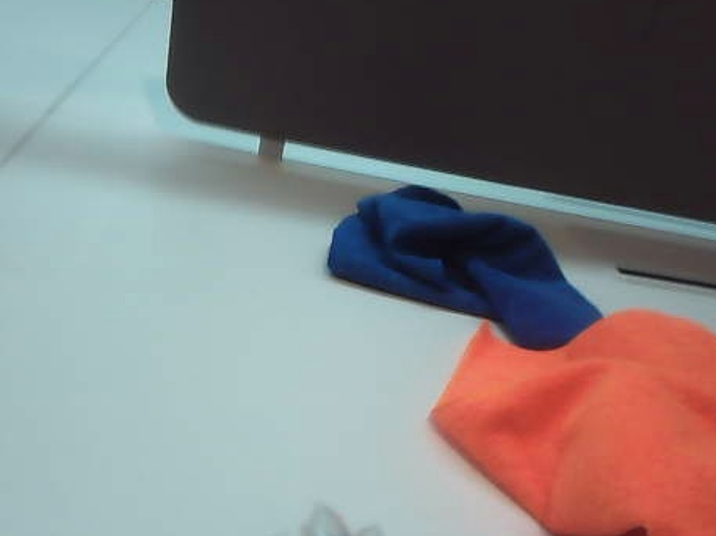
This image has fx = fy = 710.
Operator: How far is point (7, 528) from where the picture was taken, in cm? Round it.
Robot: 27
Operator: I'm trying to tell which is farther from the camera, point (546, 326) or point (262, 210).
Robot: point (262, 210)
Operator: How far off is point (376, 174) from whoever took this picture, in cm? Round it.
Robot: 72
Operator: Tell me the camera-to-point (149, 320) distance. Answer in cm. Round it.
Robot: 41
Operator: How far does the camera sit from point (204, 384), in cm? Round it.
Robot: 37
